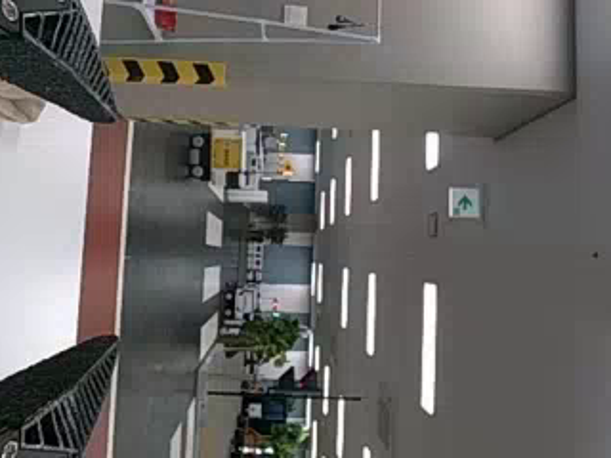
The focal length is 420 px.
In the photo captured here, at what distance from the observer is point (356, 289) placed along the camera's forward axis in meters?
8.070

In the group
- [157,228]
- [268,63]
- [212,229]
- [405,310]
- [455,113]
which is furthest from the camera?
[212,229]

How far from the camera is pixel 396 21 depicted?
225.8 centimetres

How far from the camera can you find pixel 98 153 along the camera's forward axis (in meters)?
2.626

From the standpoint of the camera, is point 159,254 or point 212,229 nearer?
point 159,254

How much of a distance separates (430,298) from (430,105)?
2242 mm

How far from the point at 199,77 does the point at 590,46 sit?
2.056 metres

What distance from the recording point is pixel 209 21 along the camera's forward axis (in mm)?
2190

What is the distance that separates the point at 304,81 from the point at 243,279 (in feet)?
29.335

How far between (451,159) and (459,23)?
1741mm

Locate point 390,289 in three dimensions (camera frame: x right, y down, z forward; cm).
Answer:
(114.5, 81.8, 570.9)

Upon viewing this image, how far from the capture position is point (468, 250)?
346.9cm

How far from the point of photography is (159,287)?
4.241 m

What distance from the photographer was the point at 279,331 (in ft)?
30.279

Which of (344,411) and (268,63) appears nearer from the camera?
(268,63)

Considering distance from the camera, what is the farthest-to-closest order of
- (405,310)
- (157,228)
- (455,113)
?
(405,310) → (157,228) → (455,113)

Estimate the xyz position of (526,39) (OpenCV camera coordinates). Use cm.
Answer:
(120.1, -103.9, 231.0)

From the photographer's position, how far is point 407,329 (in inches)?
193.14

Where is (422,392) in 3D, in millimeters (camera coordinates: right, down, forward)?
(1179, 1650, 4245)

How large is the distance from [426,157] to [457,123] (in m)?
1.760

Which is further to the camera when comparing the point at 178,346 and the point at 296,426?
the point at 296,426

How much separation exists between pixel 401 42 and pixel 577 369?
1.948m

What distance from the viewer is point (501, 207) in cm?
301.2
